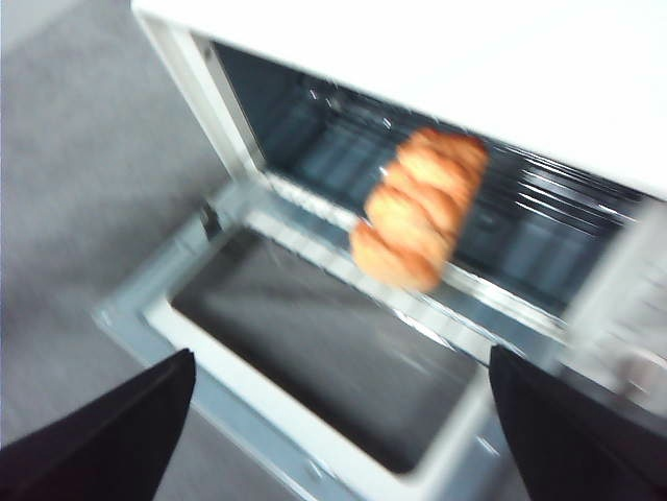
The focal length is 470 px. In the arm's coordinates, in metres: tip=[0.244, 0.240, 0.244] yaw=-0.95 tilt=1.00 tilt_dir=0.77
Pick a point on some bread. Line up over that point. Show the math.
Bread: pixel (426, 205)
Spot straight below the gripper: (414, 491)
Gap right in the image ≈ 0.028 m
Gap up in the image ≈ 0.131 m
Image right, in the arm's axes = (cos(yaw), sin(yaw)) = (cos(-0.95), sin(-0.95)) = (0.582, -0.813)
Image up, in the arm's axes = (-sin(yaw), cos(yaw)) = (0.813, 0.582)
Move = gap right × image right + gap up × image up = 0.028 × (0.582, -0.813) + 0.131 × (0.813, 0.582) = (0.123, 0.053) m
Goal = tip + move = (0.244, 0.240) + (0.123, 0.053) = (0.367, 0.293) m
Length of the move = √(0.123² + 0.053²) = 0.134 m
Lined up before moving (within 0.02 m)? 0.134 ≥ 0.02, so no
